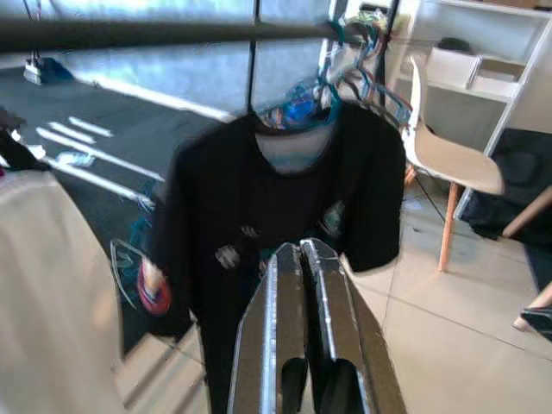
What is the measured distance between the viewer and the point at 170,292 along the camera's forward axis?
1.574 ft

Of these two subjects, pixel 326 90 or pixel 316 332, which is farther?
pixel 326 90

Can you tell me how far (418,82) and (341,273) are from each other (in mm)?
1334

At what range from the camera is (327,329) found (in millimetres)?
69

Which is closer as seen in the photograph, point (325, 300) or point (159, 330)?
point (325, 300)

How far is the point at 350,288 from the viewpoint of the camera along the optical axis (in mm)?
81

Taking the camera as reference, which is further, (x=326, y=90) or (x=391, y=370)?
(x=326, y=90)

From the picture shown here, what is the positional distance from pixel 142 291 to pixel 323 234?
0.951 ft

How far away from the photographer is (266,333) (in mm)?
70

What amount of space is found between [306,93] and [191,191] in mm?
191

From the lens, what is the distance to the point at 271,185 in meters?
0.478

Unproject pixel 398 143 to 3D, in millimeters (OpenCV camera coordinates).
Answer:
(180, -93, 499)

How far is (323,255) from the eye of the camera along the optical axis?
0.091 m

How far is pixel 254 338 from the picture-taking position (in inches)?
2.79

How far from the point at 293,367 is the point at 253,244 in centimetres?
44.8

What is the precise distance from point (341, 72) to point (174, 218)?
298mm

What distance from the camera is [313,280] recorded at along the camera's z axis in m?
0.084

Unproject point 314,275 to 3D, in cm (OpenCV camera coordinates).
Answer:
(1.0, 1.7, 8.5)

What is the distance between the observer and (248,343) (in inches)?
2.78

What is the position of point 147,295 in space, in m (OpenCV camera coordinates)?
(-0.178, 0.124, 0.490)
